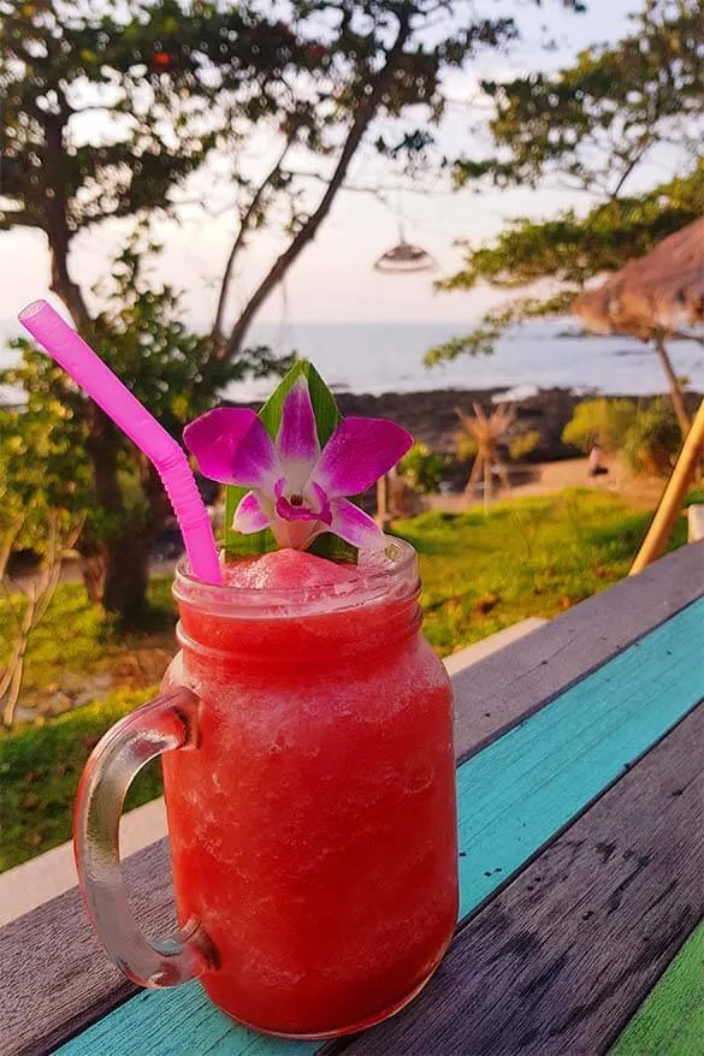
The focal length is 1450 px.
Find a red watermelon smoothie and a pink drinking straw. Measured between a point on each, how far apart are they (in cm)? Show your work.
Red watermelon smoothie: at (314, 790), depth ≈ 40.0 cm
Pink drinking straw: at (135, 431), depth ≈ 40.1 cm
Offset in the image plane ≈ 11.1 cm
Depth offset = 40.1 - 40.0 = 0.1 cm
Distance = √(offset in the image plane² + depth offset²) = √(11.1² + 0.1²) = 11.1 cm
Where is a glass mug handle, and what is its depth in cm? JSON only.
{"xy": [105, 841], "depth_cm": 39.7}
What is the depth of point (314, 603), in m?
0.397
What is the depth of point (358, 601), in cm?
40.1
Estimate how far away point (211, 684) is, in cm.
40.8
